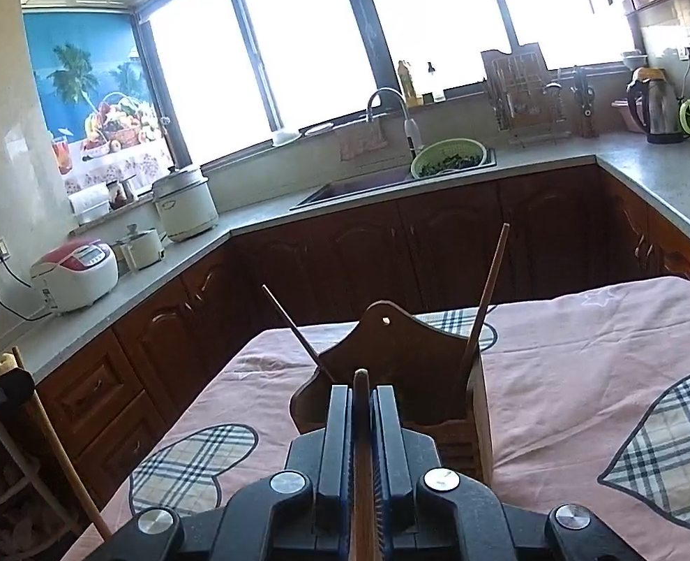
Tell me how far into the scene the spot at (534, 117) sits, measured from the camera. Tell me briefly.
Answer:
Seen from the camera, the spot at (534, 117) lies at a depth of 1547 mm.
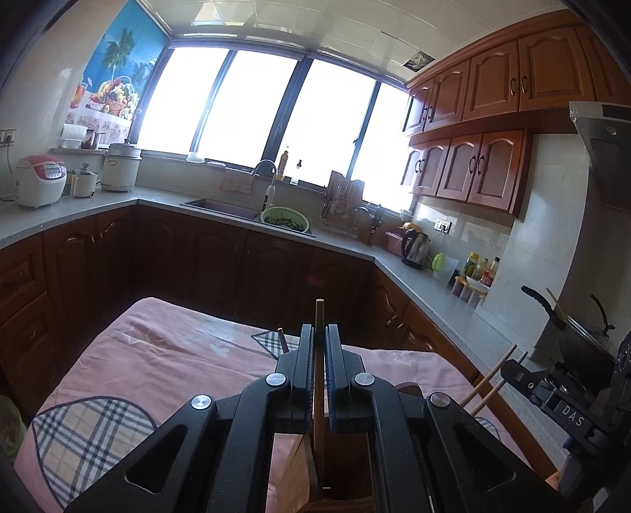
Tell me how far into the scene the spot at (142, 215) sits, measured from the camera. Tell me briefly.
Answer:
Seen from the camera, the spot at (142, 215) lies at a depth of 1092 mm.
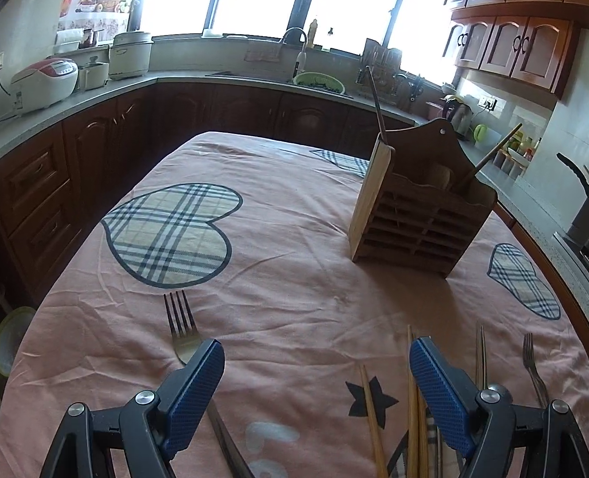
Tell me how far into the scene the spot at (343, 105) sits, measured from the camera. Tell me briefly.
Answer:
Seen from the camera, the spot at (343, 105) lies at a depth of 1287 mm.
